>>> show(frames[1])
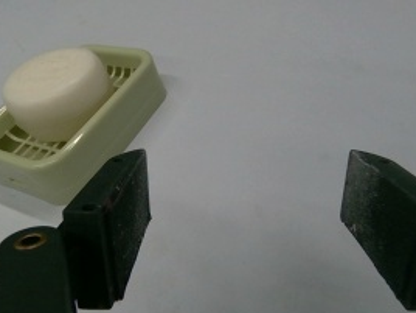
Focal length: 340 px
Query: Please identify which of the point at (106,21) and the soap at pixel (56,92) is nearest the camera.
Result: the soap at pixel (56,92)
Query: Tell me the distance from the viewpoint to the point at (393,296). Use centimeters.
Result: 14.1 cm
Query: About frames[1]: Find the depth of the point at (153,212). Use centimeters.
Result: 19.3 cm
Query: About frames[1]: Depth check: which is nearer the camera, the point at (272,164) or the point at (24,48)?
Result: the point at (272,164)
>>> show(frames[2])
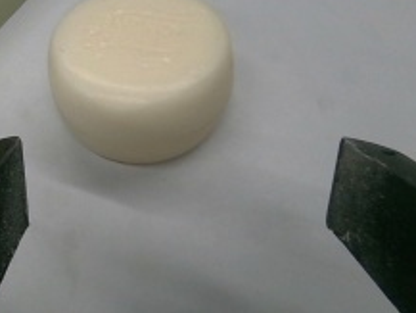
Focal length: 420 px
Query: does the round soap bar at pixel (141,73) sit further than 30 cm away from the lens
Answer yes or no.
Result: no
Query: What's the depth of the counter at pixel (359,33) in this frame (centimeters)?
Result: 20.5 cm
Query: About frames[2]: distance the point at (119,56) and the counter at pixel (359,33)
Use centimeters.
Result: 12.4 cm
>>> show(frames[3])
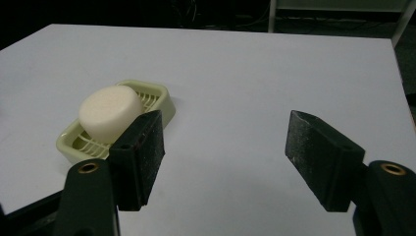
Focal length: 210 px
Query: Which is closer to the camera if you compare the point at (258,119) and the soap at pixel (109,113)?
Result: the soap at pixel (109,113)
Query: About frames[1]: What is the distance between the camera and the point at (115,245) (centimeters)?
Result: 7.5 cm
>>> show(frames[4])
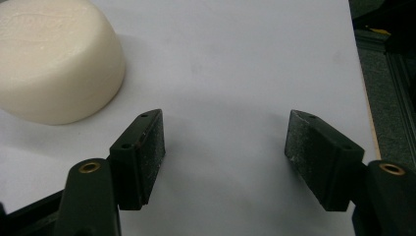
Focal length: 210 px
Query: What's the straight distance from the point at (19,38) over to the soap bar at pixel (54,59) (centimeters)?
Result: 2.2 cm
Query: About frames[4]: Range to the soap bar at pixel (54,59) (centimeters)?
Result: 8.8 cm
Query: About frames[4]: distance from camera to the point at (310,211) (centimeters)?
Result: 9.7 cm
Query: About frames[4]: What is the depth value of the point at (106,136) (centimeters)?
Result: 11.2 cm
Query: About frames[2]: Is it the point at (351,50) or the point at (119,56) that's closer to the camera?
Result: the point at (119,56)
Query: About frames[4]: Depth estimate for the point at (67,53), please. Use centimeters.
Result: 9.0 cm
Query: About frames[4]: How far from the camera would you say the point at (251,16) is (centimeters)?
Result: 15.9 cm
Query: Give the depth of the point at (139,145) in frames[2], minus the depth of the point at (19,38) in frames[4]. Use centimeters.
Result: 4.5 cm
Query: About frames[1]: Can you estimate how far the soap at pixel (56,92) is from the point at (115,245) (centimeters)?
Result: 15.3 cm
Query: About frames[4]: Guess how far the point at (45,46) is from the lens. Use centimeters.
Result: 9.1 cm
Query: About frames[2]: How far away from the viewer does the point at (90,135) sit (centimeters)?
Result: 13.8 cm
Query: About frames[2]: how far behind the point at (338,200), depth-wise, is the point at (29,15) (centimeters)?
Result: 9.1 cm
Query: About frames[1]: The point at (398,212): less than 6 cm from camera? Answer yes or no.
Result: no
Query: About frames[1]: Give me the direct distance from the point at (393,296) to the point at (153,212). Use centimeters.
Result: 12.6 cm
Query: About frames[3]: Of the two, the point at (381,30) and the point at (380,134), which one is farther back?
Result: the point at (381,30)
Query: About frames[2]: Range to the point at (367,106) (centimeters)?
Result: 18.2 cm
